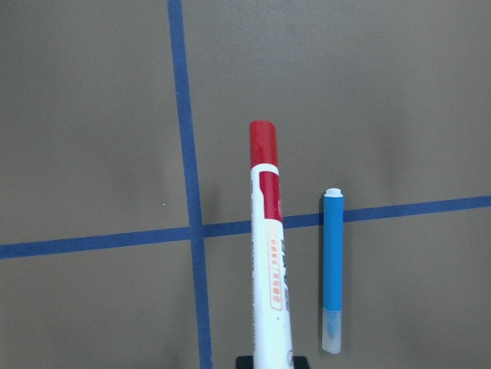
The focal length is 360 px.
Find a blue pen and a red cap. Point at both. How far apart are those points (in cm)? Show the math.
Blue pen: at (333, 197), depth: about 28.2 cm
Red cap: at (261, 130), depth: about 18.1 cm
Difference across the image: about 7.2 cm
Depth difference = 28.2 - 18.1 = 10.1 cm
Straight-line distance = sqrt(difference across the image^2 + depth difference^2) = sqrt(7.2^2 + 10.1^2) = 12.4 cm
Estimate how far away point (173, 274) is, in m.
0.275
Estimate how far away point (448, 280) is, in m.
0.319
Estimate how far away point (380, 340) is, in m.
0.311
